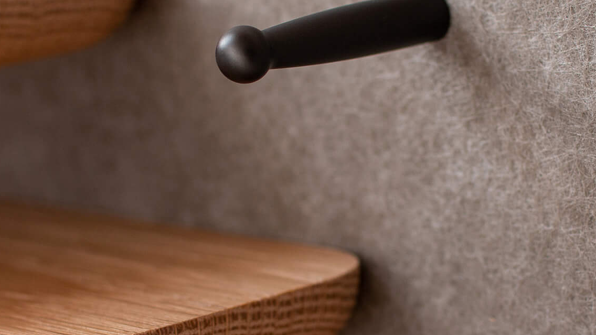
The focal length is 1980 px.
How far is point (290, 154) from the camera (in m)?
0.491
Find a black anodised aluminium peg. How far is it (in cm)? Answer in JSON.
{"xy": [333, 35], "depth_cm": 42.0}
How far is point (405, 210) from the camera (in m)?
0.472
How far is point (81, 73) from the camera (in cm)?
53.6
